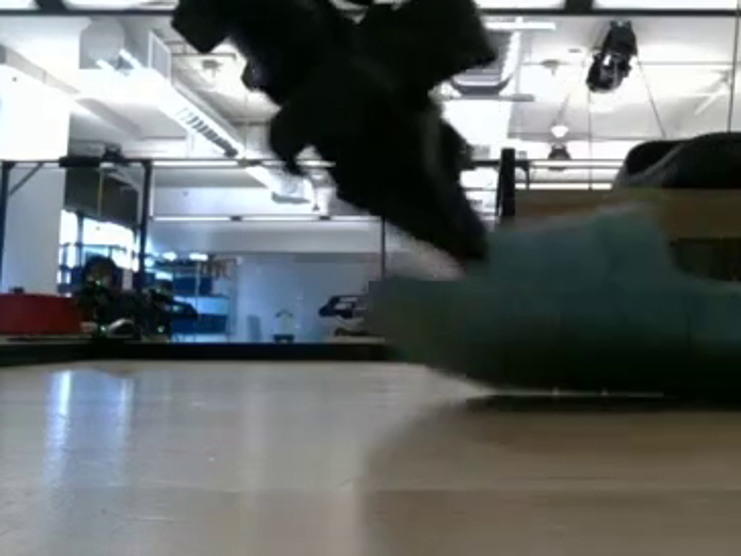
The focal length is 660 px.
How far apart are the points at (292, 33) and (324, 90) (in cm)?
9.2
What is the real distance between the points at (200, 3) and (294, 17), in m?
0.06
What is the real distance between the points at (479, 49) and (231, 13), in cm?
13.1
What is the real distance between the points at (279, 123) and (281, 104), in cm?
0.8
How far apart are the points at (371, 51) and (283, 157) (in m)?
0.06
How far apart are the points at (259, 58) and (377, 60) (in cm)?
11.6
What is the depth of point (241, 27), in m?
0.35
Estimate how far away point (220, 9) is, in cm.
35.1
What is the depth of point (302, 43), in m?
0.34
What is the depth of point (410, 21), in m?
0.33
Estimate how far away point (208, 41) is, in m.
0.38
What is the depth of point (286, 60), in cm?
33.9
